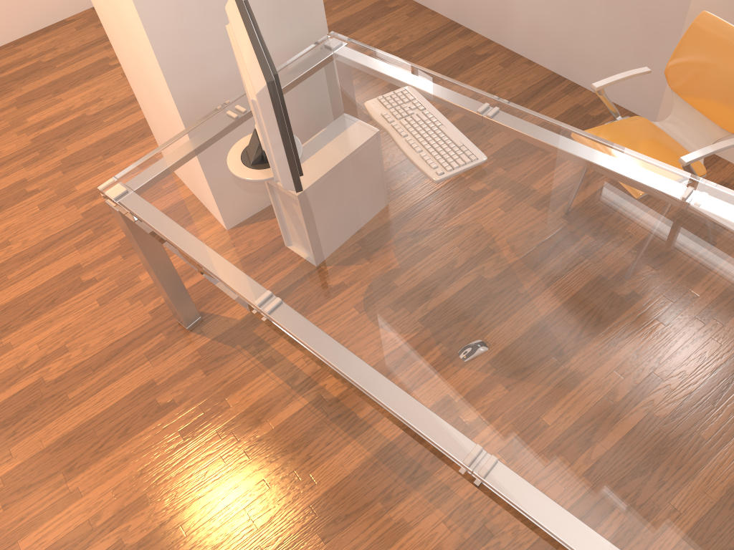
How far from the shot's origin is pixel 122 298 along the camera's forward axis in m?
2.73

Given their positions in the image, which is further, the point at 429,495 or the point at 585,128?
the point at 585,128

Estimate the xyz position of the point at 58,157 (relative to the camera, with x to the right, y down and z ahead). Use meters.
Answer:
(-1.66, -0.63, 3.42)

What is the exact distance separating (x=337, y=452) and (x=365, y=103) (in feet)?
3.89

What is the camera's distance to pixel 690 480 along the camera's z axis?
4.13 feet

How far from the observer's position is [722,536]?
3.89 ft

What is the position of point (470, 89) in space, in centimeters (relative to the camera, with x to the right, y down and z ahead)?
(35, -63, 215)

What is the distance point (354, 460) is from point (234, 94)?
1457mm

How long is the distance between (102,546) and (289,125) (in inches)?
58.2

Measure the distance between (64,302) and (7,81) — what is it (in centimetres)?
203

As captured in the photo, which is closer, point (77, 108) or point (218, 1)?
point (218, 1)

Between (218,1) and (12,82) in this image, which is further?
(12,82)

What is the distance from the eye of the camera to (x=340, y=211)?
1.85m

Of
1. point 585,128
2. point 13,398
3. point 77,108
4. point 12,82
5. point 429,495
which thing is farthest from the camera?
point 12,82

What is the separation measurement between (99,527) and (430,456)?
1122mm

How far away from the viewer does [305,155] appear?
79.7 inches

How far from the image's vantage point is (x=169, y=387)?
2416 millimetres

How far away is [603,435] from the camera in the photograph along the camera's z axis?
134 centimetres

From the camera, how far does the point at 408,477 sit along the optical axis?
209 centimetres

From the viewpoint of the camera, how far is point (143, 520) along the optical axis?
210 cm

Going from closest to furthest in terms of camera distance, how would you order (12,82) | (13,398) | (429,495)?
1. (429,495)
2. (13,398)
3. (12,82)

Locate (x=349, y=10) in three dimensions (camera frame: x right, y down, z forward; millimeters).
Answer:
(-112, -1691, 4058)

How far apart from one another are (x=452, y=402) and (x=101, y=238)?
2.17 metres
